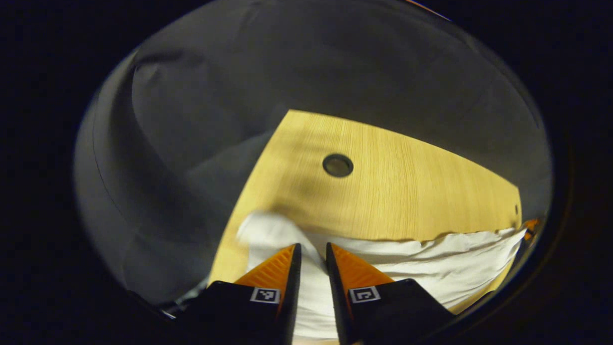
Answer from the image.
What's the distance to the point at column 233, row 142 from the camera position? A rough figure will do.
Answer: ~392 mm.
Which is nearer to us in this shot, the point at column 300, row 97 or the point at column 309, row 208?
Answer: The point at column 309, row 208.
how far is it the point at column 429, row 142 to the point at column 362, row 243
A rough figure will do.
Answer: ~352 mm.
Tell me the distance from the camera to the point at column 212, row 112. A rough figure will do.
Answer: ~306 mm.
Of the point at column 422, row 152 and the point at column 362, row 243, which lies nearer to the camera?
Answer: The point at column 362, row 243.
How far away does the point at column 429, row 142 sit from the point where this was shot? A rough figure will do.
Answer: ~330 mm.
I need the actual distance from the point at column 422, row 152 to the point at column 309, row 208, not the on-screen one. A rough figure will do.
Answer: ~320 mm.
